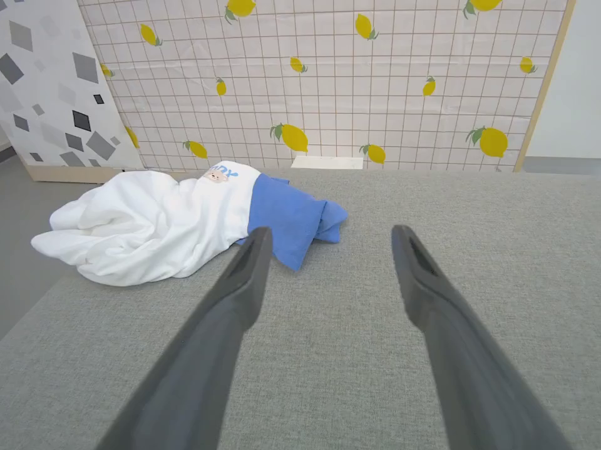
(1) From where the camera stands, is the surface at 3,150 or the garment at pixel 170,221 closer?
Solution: the garment at pixel 170,221
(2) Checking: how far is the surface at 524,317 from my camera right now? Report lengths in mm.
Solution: approx. 221 mm
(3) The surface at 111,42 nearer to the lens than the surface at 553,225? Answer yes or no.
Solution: no
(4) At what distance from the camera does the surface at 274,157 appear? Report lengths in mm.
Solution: approx. 1016 mm
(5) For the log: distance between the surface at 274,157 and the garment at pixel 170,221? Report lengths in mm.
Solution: approx. 755 mm
